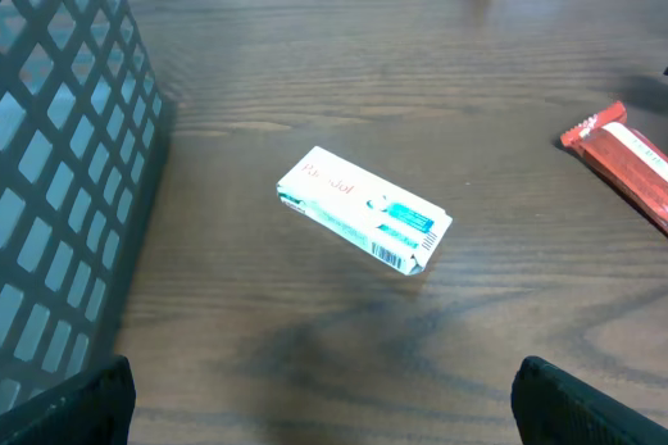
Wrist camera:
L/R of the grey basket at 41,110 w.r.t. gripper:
left
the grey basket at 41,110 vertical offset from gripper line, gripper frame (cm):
3.6 up
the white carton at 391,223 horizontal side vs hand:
right
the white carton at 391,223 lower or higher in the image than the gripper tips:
higher
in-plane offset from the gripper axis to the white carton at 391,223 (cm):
4.9 right and 5.5 down
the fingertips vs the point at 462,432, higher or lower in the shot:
higher
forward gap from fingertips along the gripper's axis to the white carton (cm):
20.2
